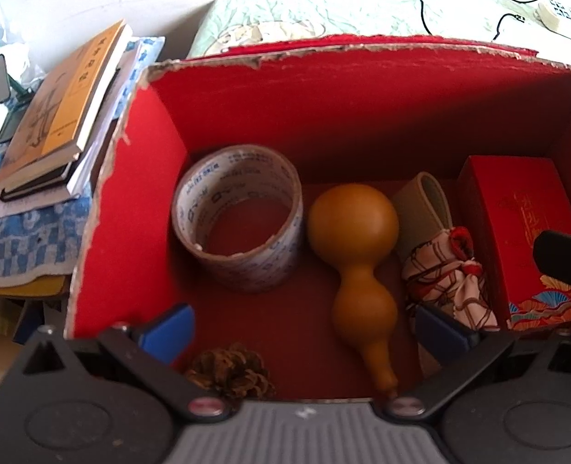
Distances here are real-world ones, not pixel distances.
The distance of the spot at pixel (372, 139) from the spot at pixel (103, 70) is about 34.2 centimeters.
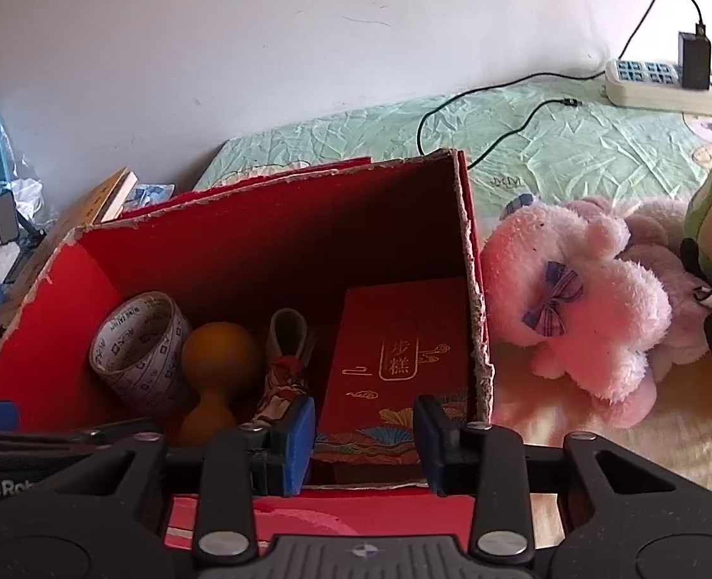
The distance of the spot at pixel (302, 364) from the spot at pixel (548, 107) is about 44.5 centimeters.
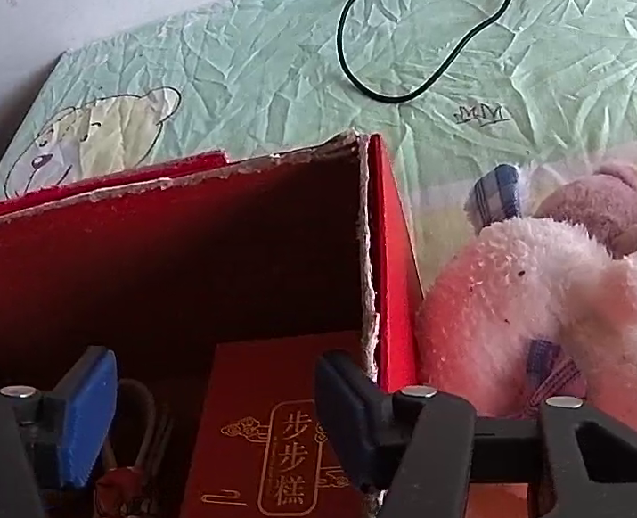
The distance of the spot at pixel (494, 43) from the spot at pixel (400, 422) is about 37.8 centimeters.
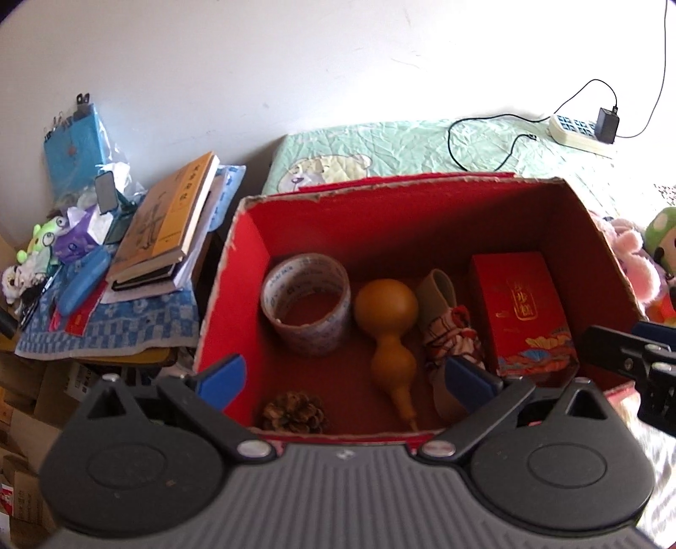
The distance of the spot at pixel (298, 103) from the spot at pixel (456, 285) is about 47.1 centimeters.
